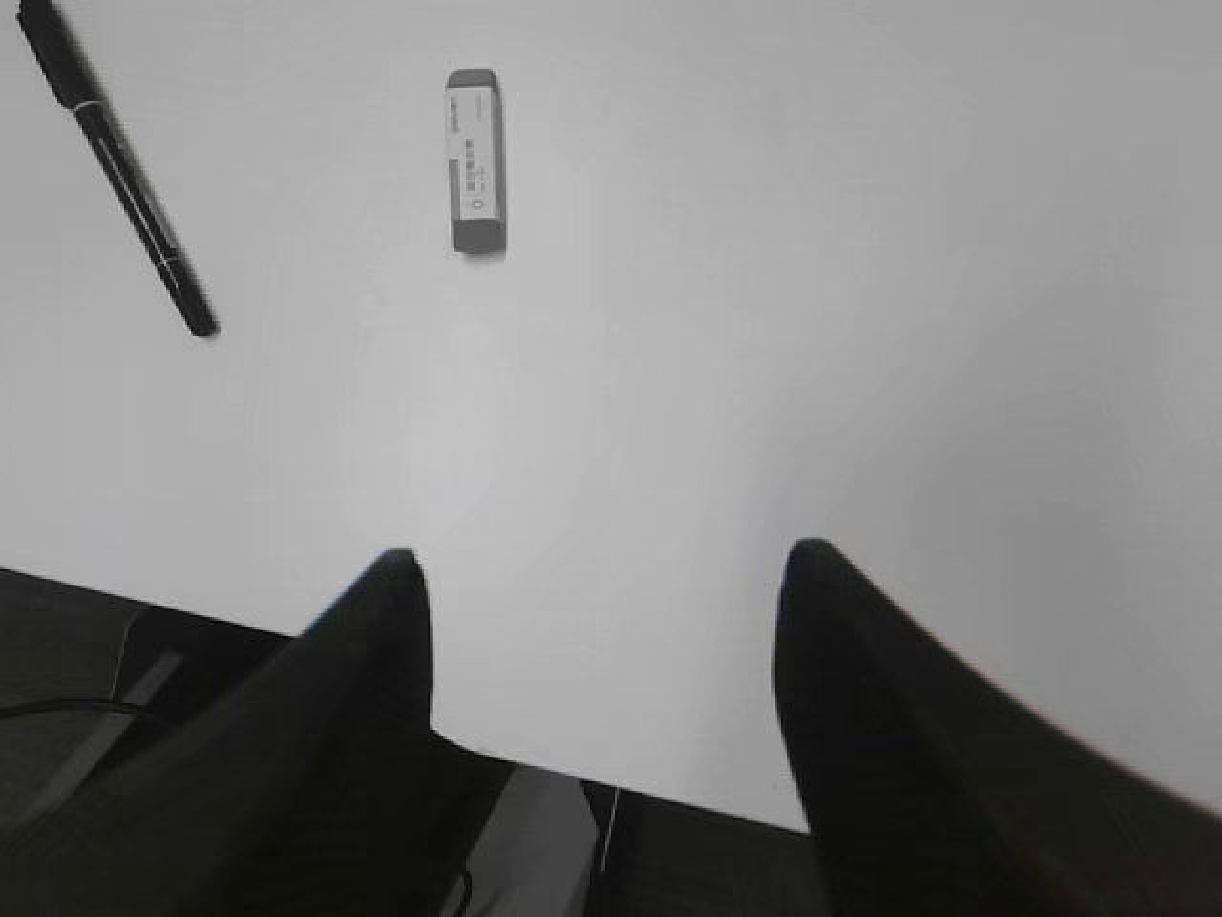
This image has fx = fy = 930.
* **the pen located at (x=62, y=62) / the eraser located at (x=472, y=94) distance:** 5.6 inches
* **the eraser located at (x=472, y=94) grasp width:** 0.7 inches
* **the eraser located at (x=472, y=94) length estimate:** 2.4 inches
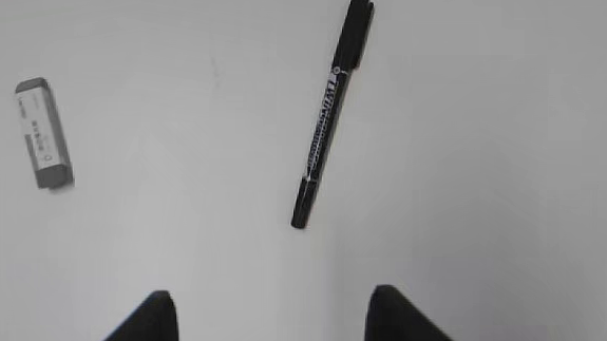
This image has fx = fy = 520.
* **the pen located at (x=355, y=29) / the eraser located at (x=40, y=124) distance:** 7.0 inches
